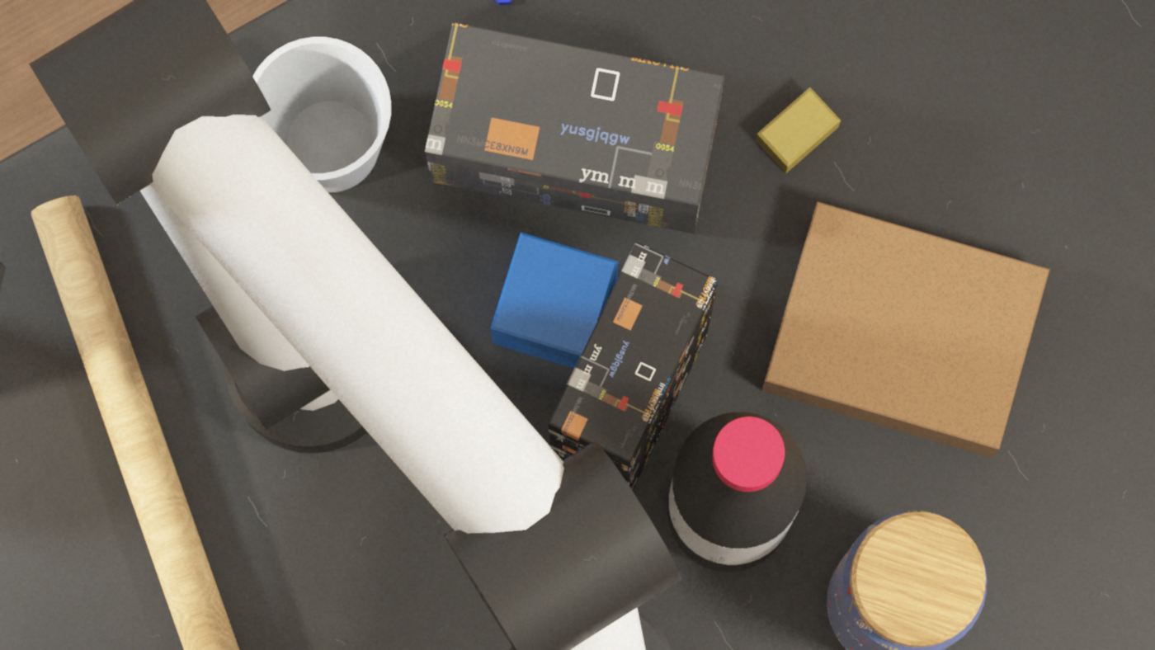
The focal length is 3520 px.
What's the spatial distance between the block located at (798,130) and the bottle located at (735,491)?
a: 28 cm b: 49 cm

a

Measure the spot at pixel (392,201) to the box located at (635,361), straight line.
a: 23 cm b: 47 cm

a

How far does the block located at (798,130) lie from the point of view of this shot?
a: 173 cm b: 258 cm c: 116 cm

a

